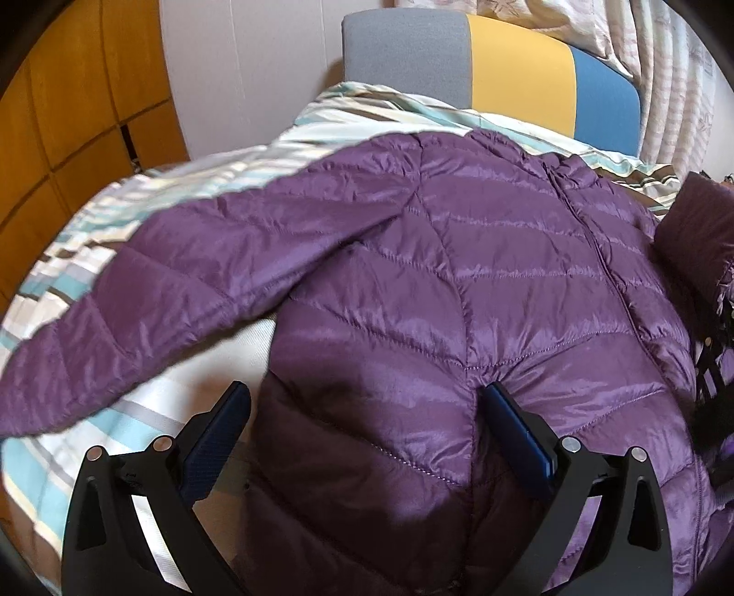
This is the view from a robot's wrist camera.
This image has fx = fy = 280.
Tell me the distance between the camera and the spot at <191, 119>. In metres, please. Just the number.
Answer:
1.015
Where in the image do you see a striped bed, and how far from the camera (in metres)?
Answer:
<137, 412>, 0.108 m
